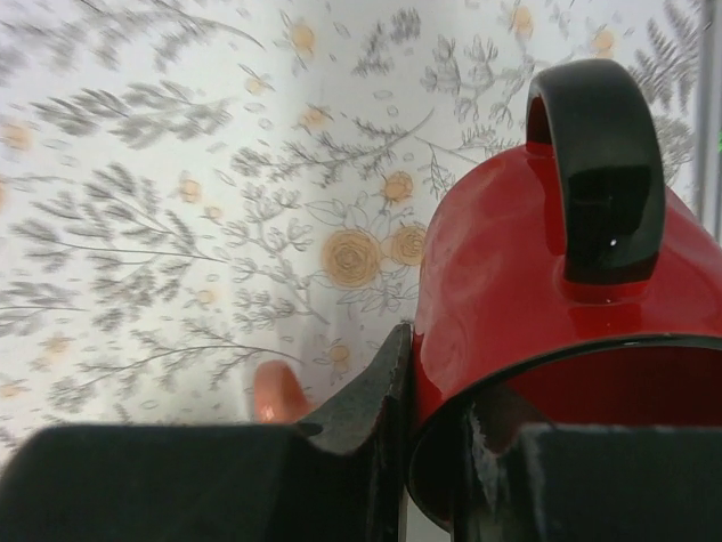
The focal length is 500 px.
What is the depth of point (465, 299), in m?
0.10
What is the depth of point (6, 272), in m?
0.30
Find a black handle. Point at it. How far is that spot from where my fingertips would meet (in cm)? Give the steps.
Where the fingertips would meet: pixel (429, 334), depth ≈ 14.9 cm
Black handle: pixel (590, 119), depth ≈ 8.0 cm
Forward = object depth - fingertip depth = 8.0 - 14.9 = -6.9 cm
Right of the fingertips ≈ 2.6 cm
Down from the fingertips ≈ -4.3 cm
Total distance = √(forward² + right² + down²) = √((-6.9)² + 2.6² + (-4.3)²) = 8.5 cm
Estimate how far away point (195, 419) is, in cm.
32.9
